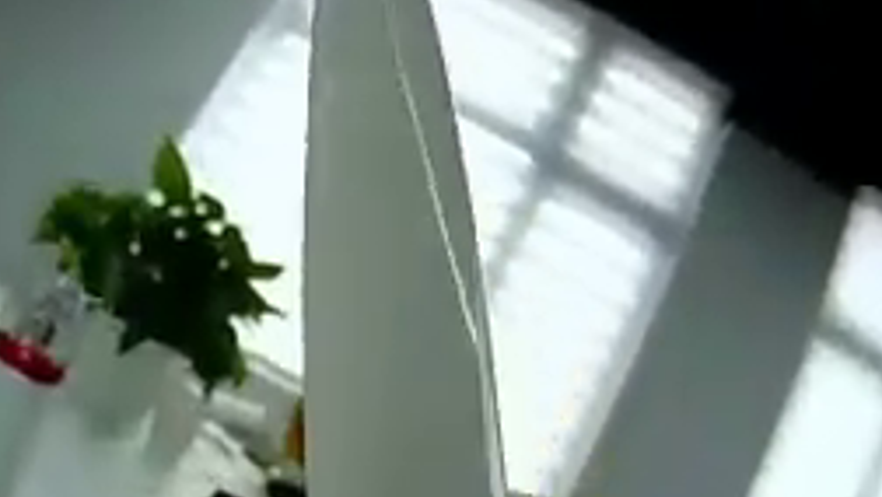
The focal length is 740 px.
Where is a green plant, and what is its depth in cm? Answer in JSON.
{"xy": [159, 257], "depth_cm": 94.4}
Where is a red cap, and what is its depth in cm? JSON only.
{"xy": [8, 348], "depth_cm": 30.4}
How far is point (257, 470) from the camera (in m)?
1.219
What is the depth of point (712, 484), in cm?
241.3
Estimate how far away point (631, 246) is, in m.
2.597
